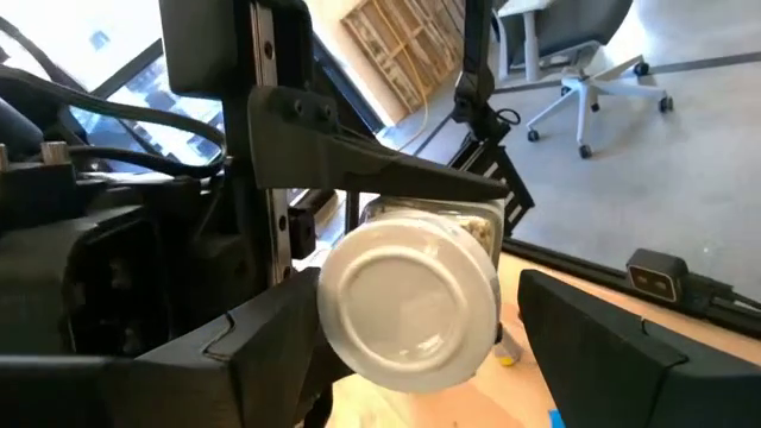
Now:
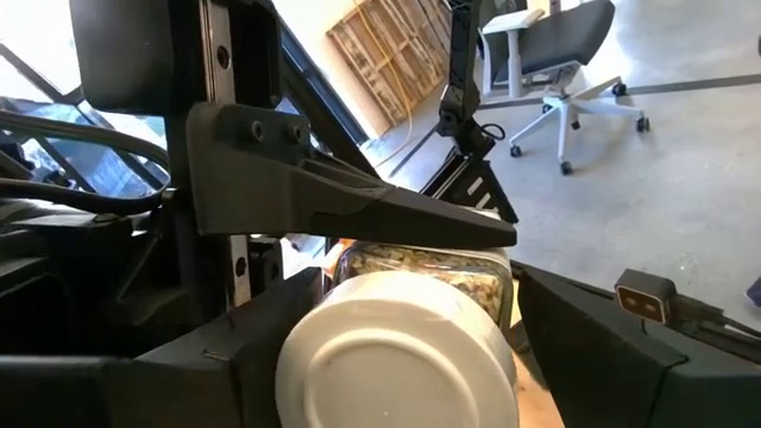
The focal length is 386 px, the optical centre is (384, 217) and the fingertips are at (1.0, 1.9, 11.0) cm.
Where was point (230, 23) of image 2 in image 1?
[273, 21]
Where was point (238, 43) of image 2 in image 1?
[279, 38]
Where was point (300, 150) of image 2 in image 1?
[329, 126]
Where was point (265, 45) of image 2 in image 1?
[299, 39]
